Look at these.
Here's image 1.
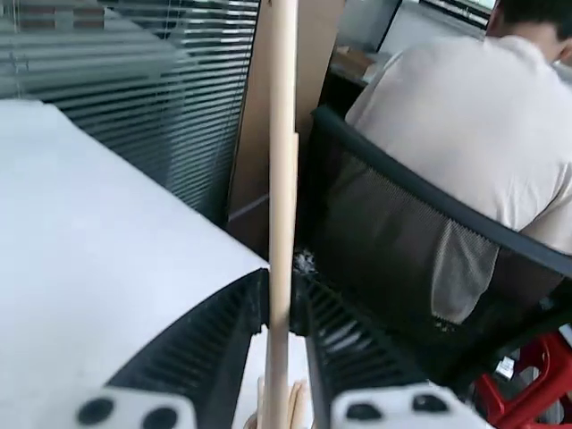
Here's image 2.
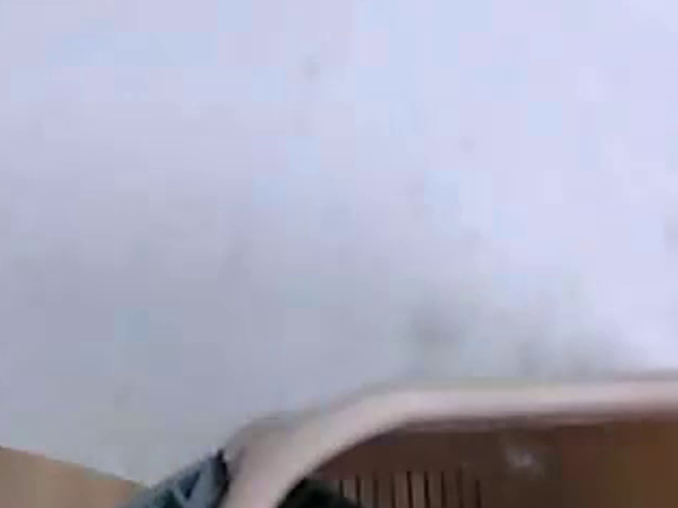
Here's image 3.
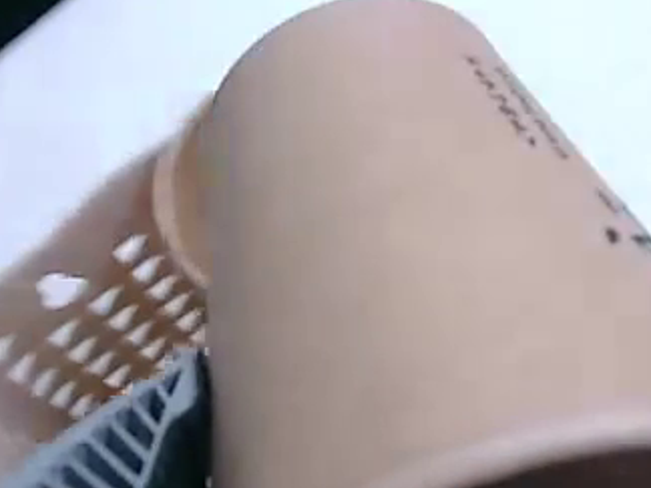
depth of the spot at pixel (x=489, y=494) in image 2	19.5 centimeters.
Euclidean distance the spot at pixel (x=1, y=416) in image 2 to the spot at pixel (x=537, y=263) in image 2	12.6 centimeters.
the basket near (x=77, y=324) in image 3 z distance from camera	27.0 centimeters.
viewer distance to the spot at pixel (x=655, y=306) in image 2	23.0 centimeters.
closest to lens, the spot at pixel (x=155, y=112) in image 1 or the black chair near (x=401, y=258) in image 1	The black chair near (x=401, y=258) in image 1.
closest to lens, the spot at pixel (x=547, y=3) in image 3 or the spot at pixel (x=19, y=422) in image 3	The spot at pixel (x=19, y=422) in image 3.
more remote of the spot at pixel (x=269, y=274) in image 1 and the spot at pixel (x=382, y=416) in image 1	The spot at pixel (x=269, y=274) in image 1.
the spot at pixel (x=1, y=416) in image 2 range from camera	20.8 centimeters.
